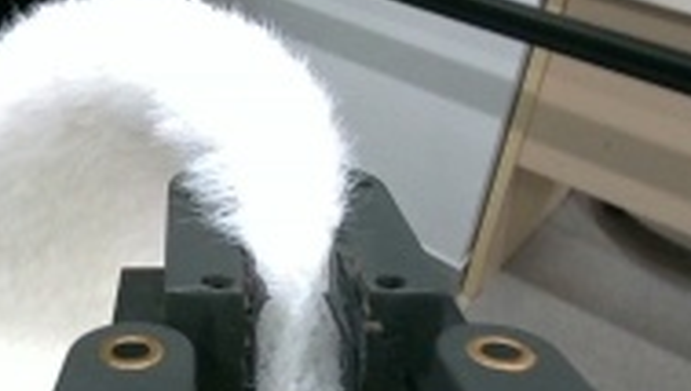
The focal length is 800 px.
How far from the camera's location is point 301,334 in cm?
8.8

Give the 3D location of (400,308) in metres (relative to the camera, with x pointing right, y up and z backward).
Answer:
(0.005, -0.011, -0.080)

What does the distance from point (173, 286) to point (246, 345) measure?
0.010 meters

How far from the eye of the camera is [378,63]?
5.045ft

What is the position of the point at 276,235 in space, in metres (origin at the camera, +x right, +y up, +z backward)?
(-0.008, -0.005, -0.093)

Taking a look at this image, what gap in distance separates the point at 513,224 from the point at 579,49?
732 millimetres

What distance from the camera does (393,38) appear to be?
1.492m

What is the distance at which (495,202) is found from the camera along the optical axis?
1550 mm

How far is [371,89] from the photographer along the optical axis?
5.146ft

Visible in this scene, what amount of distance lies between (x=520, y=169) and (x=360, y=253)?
1.506 meters

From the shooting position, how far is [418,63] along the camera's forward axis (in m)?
1.491

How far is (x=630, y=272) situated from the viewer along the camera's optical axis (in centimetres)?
182.5

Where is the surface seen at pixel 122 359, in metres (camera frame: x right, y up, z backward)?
(-0.020, -0.015, -0.069)

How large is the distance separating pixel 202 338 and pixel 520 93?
140.5cm

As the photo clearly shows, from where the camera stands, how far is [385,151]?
5.299ft

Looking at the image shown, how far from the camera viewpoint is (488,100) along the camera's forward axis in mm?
1453

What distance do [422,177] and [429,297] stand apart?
59.92 inches
